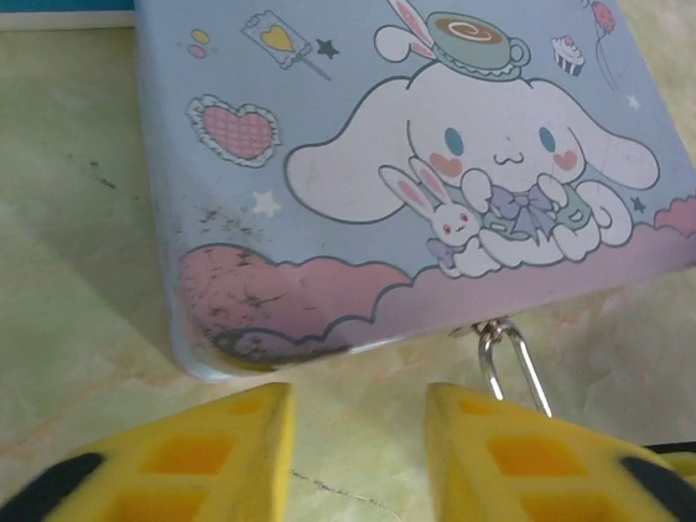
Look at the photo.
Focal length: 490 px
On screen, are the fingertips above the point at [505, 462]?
yes
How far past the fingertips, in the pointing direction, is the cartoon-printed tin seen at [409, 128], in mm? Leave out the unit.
51
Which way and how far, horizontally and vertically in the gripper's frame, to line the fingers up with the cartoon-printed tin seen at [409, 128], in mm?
right by 12 and up by 33
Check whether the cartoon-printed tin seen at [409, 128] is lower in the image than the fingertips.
no
